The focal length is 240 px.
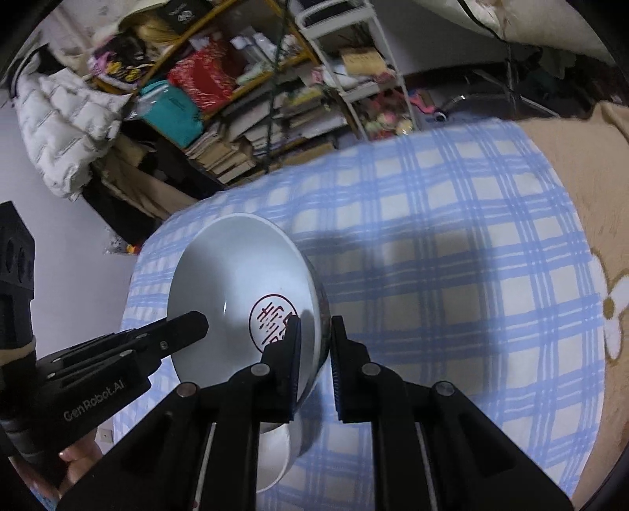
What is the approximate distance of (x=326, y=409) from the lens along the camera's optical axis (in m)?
0.19

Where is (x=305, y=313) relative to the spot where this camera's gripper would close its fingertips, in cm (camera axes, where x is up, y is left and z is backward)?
(0.7, 0.6, -0.5)

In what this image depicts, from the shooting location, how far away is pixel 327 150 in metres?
0.94

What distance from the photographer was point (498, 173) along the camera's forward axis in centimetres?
18.2

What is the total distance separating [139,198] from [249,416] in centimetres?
123.5

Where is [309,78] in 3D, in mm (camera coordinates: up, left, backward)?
(677, 17, -718)

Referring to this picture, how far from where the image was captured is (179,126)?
0.74 meters

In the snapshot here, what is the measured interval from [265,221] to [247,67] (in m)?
0.99

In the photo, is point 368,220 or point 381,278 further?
point 368,220

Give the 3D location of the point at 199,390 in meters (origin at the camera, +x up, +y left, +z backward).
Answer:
(-0.045, 0.039, -0.068)

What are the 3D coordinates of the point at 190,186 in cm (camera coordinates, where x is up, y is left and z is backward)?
(37.4, 61.7, -106.3)

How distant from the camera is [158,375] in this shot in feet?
1.03

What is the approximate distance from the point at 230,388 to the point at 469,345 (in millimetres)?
167

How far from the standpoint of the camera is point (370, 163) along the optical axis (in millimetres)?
273

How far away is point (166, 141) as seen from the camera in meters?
0.90

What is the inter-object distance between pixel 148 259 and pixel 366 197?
1.669 feet

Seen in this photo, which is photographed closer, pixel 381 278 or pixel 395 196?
pixel 381 278

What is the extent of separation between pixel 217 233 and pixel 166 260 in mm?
380

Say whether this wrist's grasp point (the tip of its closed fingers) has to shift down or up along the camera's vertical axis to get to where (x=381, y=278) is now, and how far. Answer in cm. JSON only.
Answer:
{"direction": "up", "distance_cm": 2.1}

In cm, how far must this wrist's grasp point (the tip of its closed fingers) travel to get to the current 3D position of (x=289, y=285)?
2.9

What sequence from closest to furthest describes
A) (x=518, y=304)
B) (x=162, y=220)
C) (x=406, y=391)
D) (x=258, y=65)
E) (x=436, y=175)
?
(x=406, y=391)
(x=518, y=304)
(x=436, y=175)
(x=258, y=65)
(x=162, y=220)

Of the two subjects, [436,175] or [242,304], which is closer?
[242,304]

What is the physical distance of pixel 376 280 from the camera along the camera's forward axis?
21.1cm

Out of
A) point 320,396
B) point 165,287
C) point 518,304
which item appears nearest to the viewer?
point 518,304

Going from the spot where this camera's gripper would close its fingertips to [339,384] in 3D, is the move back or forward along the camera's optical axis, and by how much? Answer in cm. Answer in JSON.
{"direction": "back", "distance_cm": 5.3}

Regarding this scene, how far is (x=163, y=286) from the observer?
0.40m

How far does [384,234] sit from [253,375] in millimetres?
186
